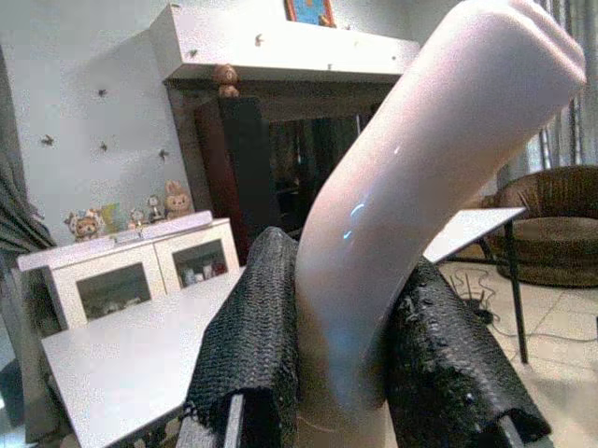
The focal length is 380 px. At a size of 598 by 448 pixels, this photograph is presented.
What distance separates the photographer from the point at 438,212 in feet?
0.217

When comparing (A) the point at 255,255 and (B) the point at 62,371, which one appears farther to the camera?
(B) the point at 62,371

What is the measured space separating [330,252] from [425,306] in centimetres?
1.9

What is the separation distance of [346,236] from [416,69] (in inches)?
1.28

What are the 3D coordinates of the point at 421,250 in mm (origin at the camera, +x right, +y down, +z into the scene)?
(22, 5, 69)

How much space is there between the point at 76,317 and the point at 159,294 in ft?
0.901

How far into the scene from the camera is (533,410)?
5.5cm

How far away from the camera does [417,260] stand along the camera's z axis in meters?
0.069

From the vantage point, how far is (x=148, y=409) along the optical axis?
2.022ft

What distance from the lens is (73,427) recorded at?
0.605 m

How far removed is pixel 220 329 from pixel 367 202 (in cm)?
3.2

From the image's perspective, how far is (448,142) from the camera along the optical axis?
0.062m

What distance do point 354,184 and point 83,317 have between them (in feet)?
4.688

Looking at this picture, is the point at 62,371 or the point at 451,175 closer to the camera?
the point at 451,175

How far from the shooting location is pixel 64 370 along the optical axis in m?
0.822

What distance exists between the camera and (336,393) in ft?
0.243

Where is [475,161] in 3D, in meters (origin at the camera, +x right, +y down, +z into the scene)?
(0.030, -0.010, 0.064)

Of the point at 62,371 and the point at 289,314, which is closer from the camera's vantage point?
the point at 289,314

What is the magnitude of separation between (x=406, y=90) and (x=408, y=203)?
0.81 inches

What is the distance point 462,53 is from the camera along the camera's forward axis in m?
0.062

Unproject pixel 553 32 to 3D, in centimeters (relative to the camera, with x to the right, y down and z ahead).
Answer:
(4.2, -3.2, 6.3)
